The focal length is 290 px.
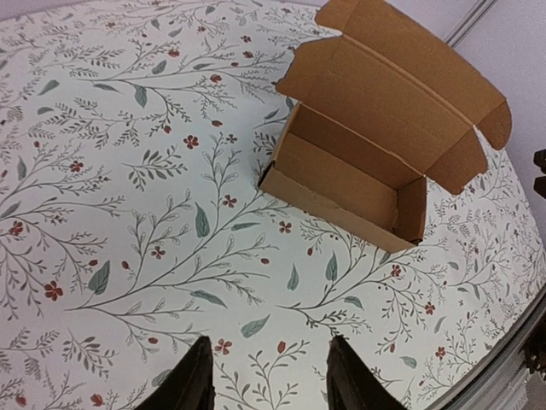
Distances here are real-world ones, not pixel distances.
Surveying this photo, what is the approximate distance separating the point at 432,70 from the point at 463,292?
0.304 metres

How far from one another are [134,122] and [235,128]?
4.61 inches

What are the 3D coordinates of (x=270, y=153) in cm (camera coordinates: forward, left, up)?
(32.8, 0.0, 5.4)

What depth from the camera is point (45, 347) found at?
0.182m

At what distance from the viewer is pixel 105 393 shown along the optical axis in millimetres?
186

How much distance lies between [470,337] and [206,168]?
1.373ft

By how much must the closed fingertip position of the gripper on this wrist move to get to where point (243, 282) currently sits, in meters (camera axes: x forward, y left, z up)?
(0.171, 0.025, -0.023)

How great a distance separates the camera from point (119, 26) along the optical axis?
1.126 feet

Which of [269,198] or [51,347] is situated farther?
[269,198]

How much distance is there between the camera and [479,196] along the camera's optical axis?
433 mm

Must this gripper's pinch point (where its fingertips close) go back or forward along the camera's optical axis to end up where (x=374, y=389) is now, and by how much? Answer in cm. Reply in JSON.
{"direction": "back", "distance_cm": 3.2}

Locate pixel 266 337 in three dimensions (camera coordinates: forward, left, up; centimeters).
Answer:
(24.9, 0.3, -12.6)

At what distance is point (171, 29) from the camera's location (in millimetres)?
366

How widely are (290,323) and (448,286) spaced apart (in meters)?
0.236

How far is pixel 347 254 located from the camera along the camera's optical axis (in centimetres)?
30.7

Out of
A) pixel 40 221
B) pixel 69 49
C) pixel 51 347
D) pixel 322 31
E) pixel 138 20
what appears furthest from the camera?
pixel 322 31

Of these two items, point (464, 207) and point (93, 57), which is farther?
point (464, 207)

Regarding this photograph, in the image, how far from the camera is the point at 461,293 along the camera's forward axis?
337 millimetres

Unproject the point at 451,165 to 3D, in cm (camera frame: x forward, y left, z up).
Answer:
(28.5, -20.6, 4.0)

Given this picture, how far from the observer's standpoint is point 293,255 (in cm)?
28.9

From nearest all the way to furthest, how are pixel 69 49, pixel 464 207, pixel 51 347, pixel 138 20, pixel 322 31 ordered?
pixel 51 347 < pixel 69 49 < pixel 138 20 < pixel 464 207 < pixel 322 31

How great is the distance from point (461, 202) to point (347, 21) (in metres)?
0.348

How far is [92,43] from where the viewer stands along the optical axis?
31.7 centimetres

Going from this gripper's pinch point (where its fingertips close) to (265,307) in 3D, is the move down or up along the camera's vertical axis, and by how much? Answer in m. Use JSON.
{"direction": "down", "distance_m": 0.048}

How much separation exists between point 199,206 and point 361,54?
0.706 ft

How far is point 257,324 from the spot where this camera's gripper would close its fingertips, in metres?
0.171

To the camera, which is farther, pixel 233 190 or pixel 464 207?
pixel 464 207
